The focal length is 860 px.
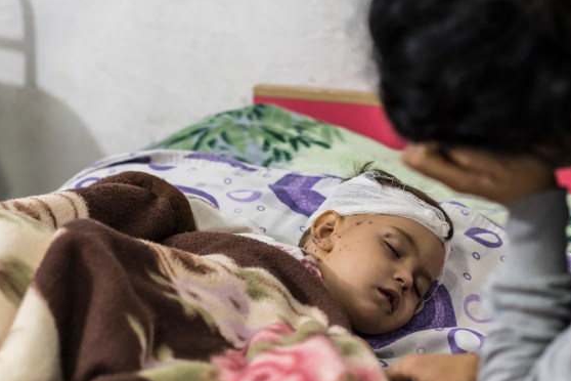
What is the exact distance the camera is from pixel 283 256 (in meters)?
1.15

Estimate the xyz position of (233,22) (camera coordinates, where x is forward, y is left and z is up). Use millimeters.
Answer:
(2207, 132, 431)

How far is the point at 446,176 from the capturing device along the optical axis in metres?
0.71

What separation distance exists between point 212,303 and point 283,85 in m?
1.27

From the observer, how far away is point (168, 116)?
235 cm

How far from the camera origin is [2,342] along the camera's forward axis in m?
0.85

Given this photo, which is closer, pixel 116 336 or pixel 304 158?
pixel 116 336

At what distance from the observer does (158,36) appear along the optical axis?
2285 mm

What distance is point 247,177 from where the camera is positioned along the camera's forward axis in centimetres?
168

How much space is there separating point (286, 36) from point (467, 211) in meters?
0.81

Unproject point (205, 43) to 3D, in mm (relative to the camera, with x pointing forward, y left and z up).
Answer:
(2251, 209, 383)

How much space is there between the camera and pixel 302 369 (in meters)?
0.85

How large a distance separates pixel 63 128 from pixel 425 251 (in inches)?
57.6

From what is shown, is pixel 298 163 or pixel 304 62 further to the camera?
pixel 304 62

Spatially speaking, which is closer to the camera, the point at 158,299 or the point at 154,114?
the point at 158,299

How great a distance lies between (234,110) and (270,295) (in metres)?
1.04

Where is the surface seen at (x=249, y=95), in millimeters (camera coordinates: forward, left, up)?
(2251, 94, 248)

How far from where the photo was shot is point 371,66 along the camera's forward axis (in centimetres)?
74

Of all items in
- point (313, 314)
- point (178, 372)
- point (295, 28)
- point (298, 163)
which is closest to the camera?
point (178, 372)

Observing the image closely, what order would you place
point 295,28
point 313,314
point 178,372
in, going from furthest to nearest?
point 295,28, point 313,314, point 178,372

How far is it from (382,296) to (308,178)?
52 cm

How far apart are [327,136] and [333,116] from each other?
0.23 metres

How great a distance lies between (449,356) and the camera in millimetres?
931
